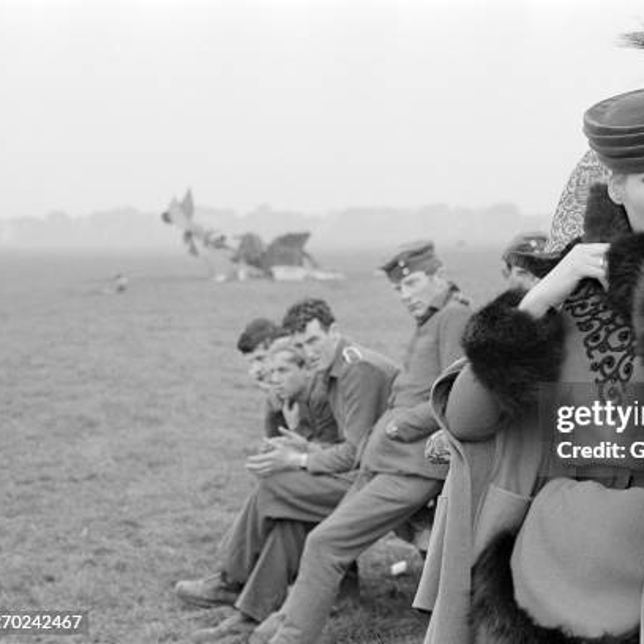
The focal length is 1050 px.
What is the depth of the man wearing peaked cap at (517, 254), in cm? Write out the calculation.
Edge pixels: (524, 232), (524, 289)
Actual size ≈ 29.5 cm
Apparent size = 289 − 232 = 57 px
Distance from the camera = focal length × actual size / apparent size = 1050 × 29.5 / 57 = 543.4 cm
